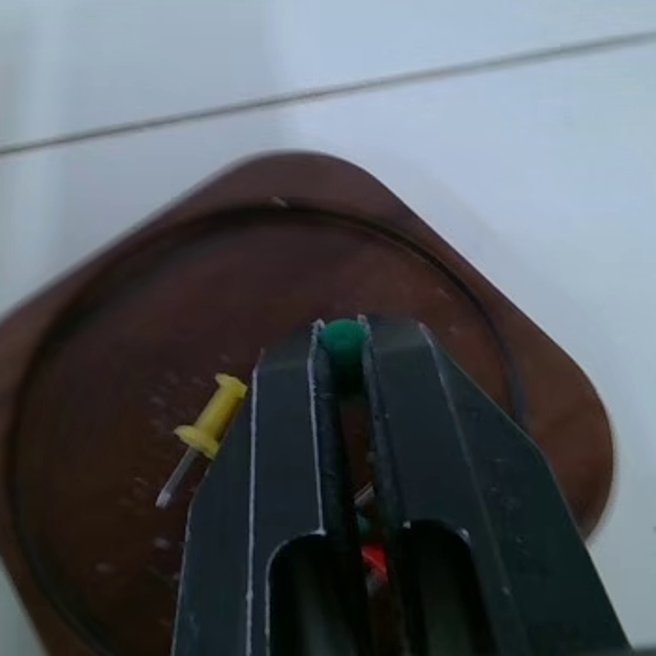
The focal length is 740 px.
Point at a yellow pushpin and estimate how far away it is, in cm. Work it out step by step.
Pixel: (199, 437)
Edge pixels: (166, 505), (226, 376)
Apparent size = sqrt((226 - 166)**2 + (505 - 376)**2) = 142 px
Real size ~ 2.5 cm
Distance = focal length * real size / apparent size = 740 * 2.5 / 142 = 13.0 cm
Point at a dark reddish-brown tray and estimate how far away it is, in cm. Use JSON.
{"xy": [79, 387], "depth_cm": 13.3}
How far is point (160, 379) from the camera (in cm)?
13.4
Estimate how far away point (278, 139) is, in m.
0.167
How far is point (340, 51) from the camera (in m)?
0.181
